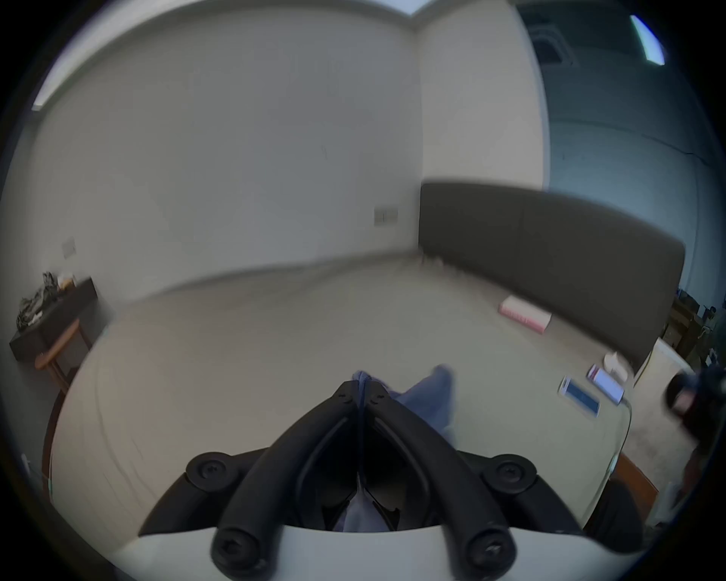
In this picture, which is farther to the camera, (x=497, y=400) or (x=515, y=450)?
(x=497, y=400)

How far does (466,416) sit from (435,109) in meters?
1.587

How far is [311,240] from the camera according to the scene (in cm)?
117.5

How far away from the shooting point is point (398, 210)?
1.320m

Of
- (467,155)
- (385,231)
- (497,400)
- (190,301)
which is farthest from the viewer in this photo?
(385,231)

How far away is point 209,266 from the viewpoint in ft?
3.219

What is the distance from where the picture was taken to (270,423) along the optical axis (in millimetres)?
344

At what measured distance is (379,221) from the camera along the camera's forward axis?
1.304 metres

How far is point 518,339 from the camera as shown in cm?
56.0

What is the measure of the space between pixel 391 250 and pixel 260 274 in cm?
81.2

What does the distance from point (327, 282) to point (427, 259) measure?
0.638 m

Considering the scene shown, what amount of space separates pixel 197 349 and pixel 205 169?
877 millimetres

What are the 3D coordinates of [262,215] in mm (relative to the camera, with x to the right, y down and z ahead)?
(-529, -398, 1006)

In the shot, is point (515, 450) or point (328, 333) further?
point (328, 333)

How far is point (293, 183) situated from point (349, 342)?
88.7 centimetres

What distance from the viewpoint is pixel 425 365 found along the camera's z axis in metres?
0.498

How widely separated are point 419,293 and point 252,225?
0.898 meters

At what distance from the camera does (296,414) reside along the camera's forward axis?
0.370 metres

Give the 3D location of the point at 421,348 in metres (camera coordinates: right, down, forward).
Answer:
(0.157, 0.153, 0.552)

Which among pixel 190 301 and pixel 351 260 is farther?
pixel 351 260

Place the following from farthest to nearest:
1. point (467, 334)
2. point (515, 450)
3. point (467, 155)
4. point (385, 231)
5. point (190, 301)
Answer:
point (385, 231)
point (467, 155)
point (190, 301)
point (467, 334)
point (515, 450)

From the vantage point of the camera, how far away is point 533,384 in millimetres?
400

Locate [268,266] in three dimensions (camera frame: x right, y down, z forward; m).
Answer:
(-0.515, -0.134, 1.093)
